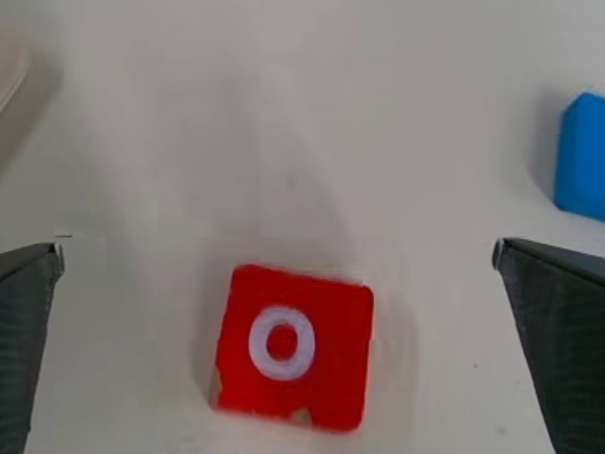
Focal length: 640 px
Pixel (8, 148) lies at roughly 0.153 m from the camera.
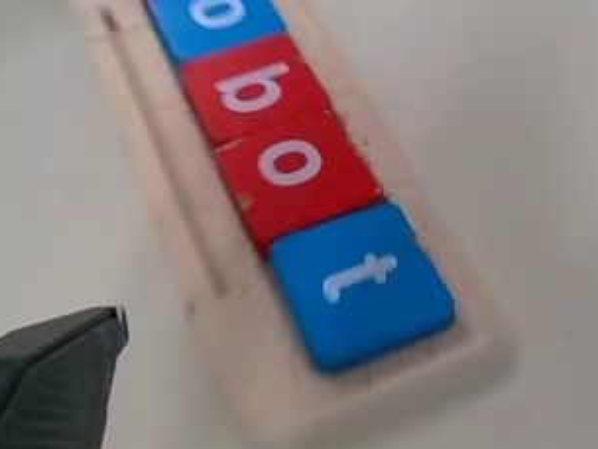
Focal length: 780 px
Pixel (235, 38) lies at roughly 0.204 m from the camera.
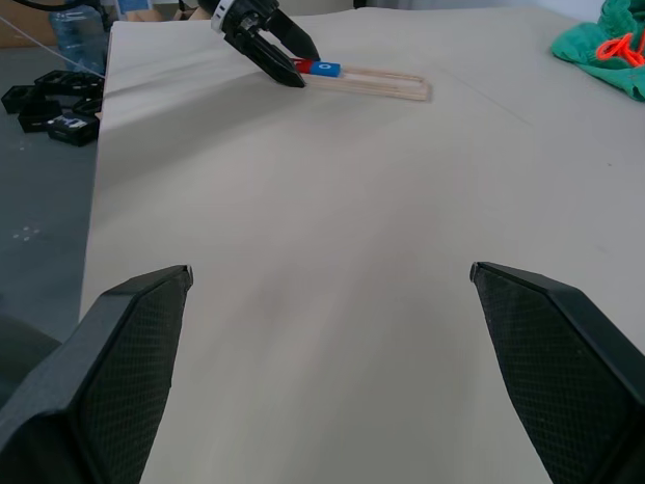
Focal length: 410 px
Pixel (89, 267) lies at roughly 0.226 m from the camera.
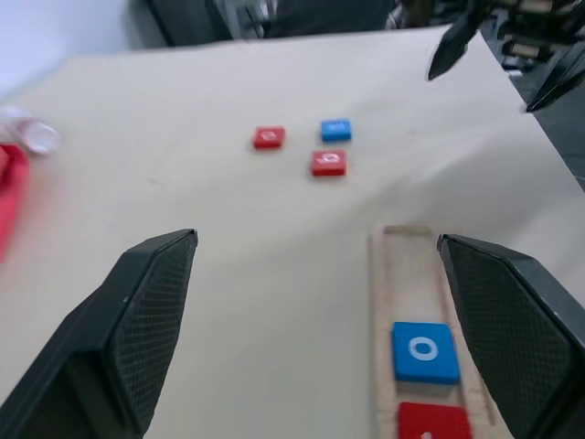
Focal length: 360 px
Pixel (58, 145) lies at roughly 0.447 m from the camera.
